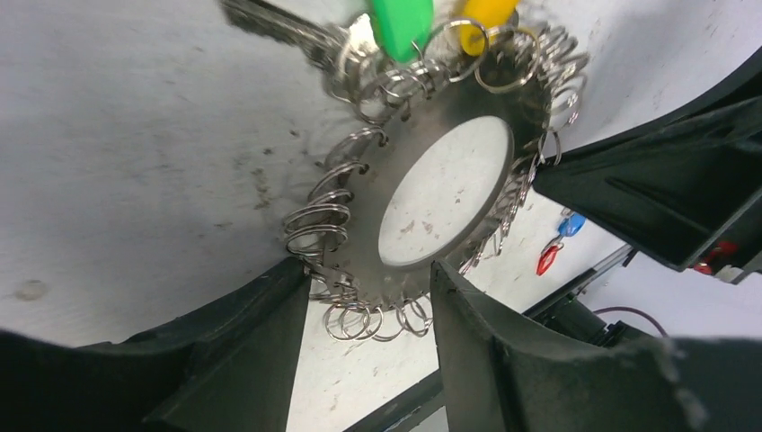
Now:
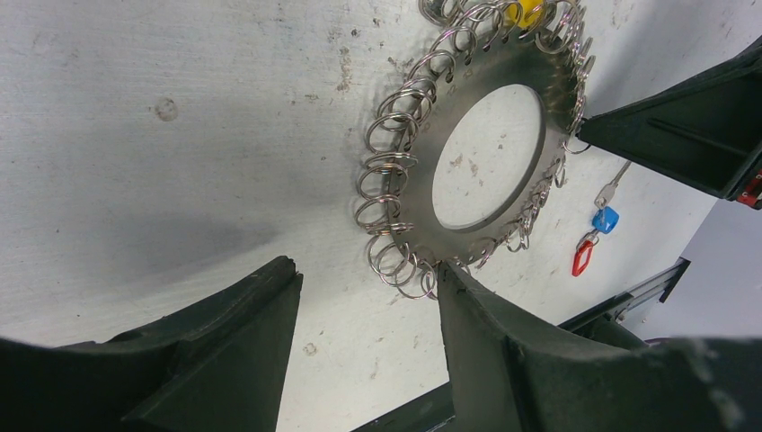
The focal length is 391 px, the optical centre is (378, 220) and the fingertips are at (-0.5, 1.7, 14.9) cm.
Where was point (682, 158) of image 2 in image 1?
[642, 220]
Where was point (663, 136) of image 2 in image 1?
[623, 196]
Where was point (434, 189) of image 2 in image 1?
[384, 250]
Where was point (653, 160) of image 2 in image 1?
[609, 220]
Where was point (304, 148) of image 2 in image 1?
[223, 270]
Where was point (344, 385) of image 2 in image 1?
[303, 423]
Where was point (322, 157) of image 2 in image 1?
[247, 271]
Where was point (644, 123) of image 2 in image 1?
[602, 181]
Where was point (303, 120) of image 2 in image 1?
[216, 247]
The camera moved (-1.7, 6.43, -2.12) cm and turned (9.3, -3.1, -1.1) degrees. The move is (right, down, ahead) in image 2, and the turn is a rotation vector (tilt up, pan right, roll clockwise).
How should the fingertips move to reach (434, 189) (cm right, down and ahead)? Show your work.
Same point in image 1: (384, 250)
Lens distortion: small
Corrected for the turn = (384, 250) rotated by (-9.3, 3.1, 1.1) degrees = (404, 316)
Disparity in y = 316 - 189 = 127 px
Pixels from centre = 316 - 220 = 96 px
Depth = (focal length · move down - pixels from centre · move ahead) / disparity = (391 · 6.43 - 96 · (-2.12)) / 127 = (2514.13 - (-203.52)) / 127 = 2717.65 / 127 = 21.4 cm
Right of the camera = (x - centre x) · depth / focal length = (434 - 378) · 21.4 / 391 = 3.1 cm
Down from the camera = (y - centre y) · depth / focal length = (189 - 220) · 21.4 / 391 = -1.7 cm
From the fingertips = (right, down, depth) - fingertips = (3.1, -1.7, 21.4) - (-0.5, 1.7, 14.9) = (3.6, -3.4, 6.5) cm
Would closing now pinch that exact spot? no
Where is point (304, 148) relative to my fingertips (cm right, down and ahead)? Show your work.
Same point in image 1: (223, 270)
Lens distortion: small
Corrected for the turn = (223, 270) rotated by (-9.3, 3.1, 1.1) degrees = (241, 332)
Disparity in y = 332 - 148 = 184 px
Pixels from centre = 332 - 220 = 112 px
Depth = (focal length · move down - pixels from centre · move ahead) / disparity = (391 · 6.43 - 112 · (-2.12)) / 184 = (2514.13 - (-237.44)) / 184 = 2751.57 / 184 = 15.0 cm
Right of the camera = (x - centre x) · depth / focal length = (304 - 378) · 15.0 / 391 = -2.8 cm
Down from the camera = (y - centre y) · depth / focal length = (148 - 220) · 15.0 / 391 = -2.8 cm
From the fingertips = (right, down, depth) - fingertips = (-2.8, -2.8, 15.0) - (-0.5, 1.7, 14.9) = (-2.3, -4.5, 0.1) cm
Would closing now pinch that exact spot? no
